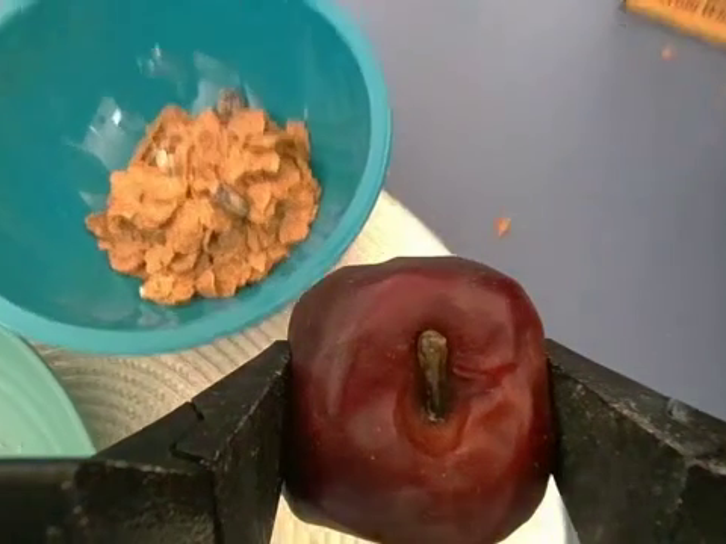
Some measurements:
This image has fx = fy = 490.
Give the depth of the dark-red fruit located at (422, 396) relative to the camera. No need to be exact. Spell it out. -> eight centimetres
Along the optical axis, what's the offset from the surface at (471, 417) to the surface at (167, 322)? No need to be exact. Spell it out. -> nine centimetres
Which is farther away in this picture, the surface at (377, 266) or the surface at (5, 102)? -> the surface at (5, 102)
